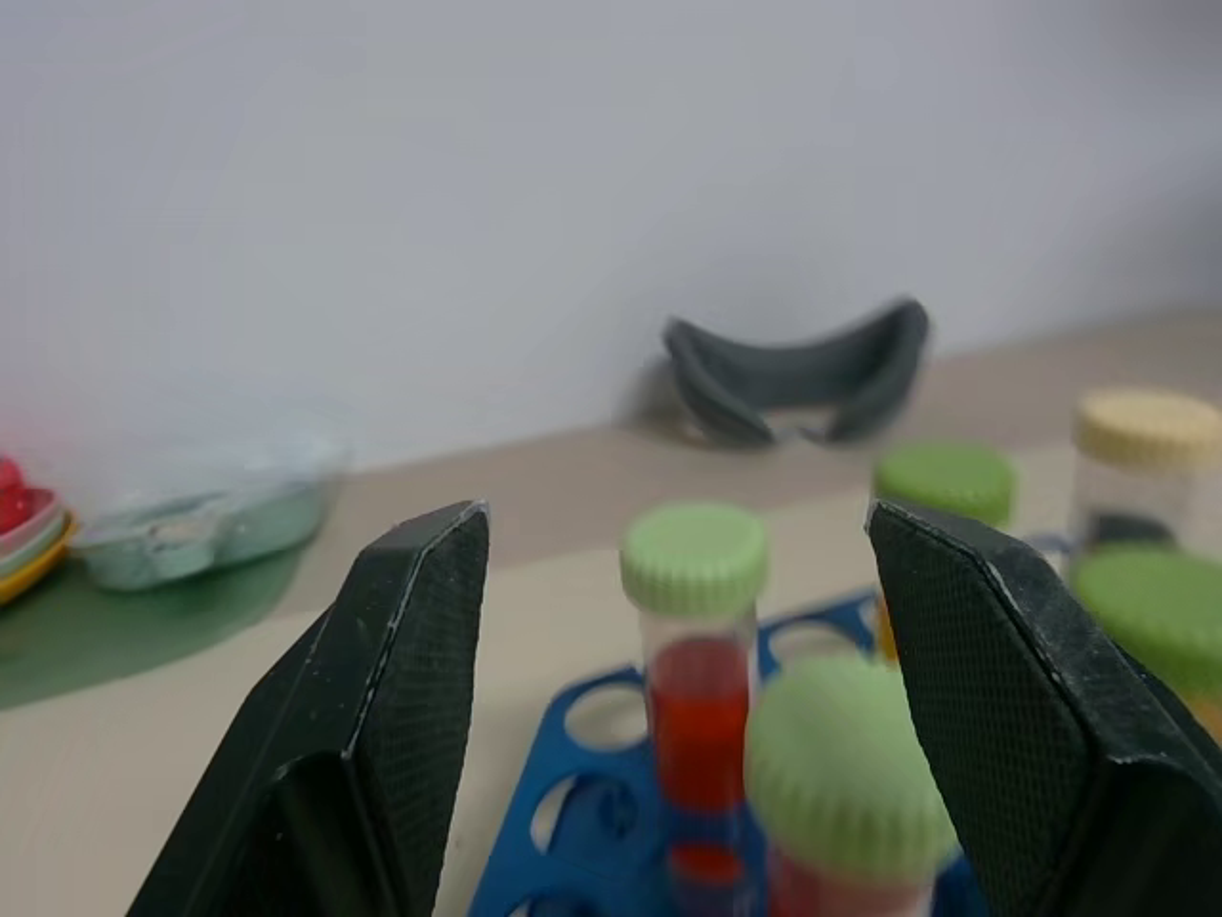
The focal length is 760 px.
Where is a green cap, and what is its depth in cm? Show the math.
Position in the image: (694, 558)
Edges: (621, 561), (766, 561)
Apparent span = 766 - 621 = 145 px
Actual span ≈ 3.4 cm
Depth = focal length * actual span / apparent span = 760 * 3.4 / 145 = 17.8 cm
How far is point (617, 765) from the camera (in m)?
0.21
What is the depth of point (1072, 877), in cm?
6.0
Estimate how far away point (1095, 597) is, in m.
0.14
